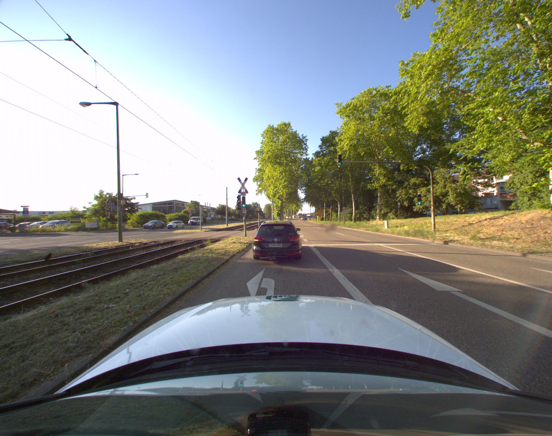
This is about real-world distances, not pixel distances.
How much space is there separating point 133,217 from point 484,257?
57.2 m

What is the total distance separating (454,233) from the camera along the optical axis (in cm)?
1319

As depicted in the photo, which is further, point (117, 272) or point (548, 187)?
point (548, 187)

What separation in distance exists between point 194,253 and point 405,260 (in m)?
8.07

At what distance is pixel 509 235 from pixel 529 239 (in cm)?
128

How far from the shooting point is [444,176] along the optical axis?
26609 millimetres

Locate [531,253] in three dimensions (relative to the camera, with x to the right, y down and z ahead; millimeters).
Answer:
(9264, 1345, 7594)

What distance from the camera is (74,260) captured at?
9275mm

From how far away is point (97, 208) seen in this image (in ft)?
117

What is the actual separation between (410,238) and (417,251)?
616 centimetres

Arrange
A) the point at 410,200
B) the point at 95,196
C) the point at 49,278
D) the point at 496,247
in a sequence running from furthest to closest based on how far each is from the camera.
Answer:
the point at 95,196 > the point at 410,200 > the point at 496,247 > the point at 49,278

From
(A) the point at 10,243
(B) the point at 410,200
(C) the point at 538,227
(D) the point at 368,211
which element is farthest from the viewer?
(D) the point at 368,211

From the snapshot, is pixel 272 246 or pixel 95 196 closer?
pixel 272 246

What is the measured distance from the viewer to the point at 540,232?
10.0 metres

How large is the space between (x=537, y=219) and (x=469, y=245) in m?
4.72

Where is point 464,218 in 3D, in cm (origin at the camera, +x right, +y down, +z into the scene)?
(1429, 14, 1601)

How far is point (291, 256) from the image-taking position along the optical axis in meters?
6.71

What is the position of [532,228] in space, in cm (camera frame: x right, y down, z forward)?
(1297, 59, 1061)

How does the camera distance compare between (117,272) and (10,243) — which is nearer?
(117,272)

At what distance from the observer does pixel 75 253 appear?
1045 centimetres

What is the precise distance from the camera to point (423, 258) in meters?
7.45

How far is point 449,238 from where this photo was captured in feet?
39.6

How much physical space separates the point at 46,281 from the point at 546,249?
16460mm
